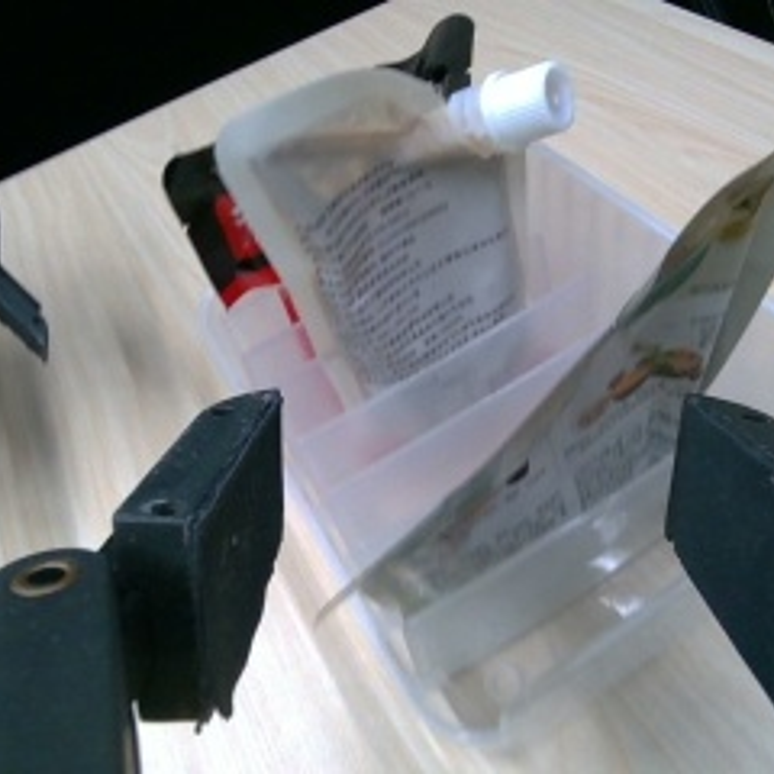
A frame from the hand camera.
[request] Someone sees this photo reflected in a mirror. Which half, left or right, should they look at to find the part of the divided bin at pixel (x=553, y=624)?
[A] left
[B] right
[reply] A
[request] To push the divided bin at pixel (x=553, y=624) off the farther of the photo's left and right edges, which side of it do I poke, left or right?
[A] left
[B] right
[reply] B
